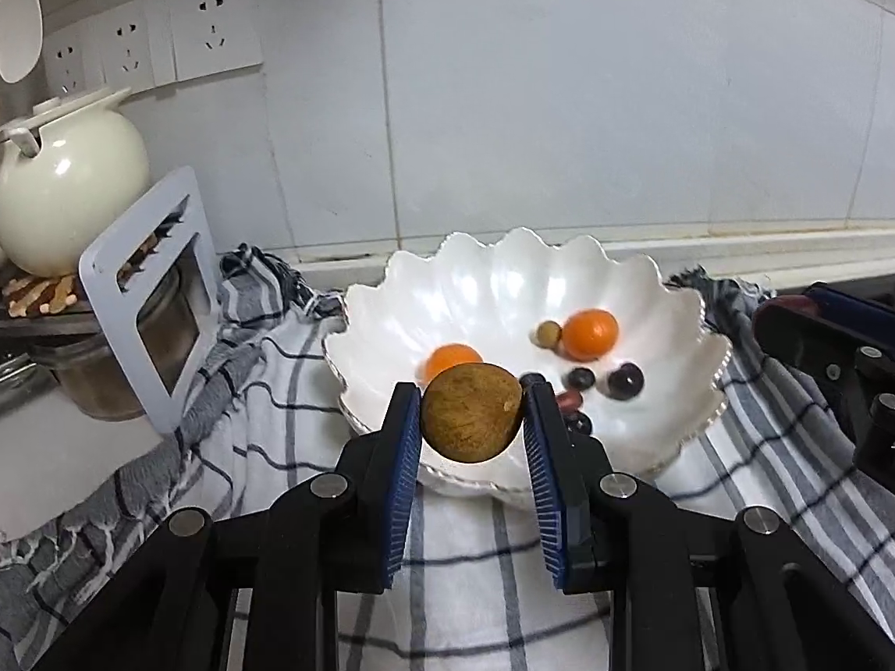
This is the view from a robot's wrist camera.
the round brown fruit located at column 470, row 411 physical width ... 2.5 cm
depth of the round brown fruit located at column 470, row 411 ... 11.0 cm
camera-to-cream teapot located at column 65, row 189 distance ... 24.7 cm
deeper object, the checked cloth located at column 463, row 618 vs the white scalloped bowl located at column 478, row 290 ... the white scalloped bowl
